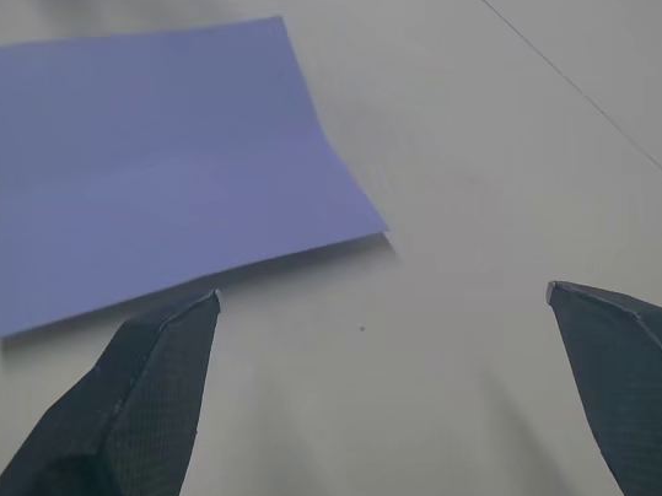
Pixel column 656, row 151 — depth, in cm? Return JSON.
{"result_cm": 25.4}
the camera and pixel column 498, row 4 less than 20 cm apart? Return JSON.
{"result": false}
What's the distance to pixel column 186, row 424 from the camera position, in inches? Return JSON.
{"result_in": 3.2}
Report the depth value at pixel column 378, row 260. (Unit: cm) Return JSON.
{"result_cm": 19.0}
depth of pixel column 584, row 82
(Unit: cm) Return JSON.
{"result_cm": 28.6}
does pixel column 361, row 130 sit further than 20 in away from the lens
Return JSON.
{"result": false}
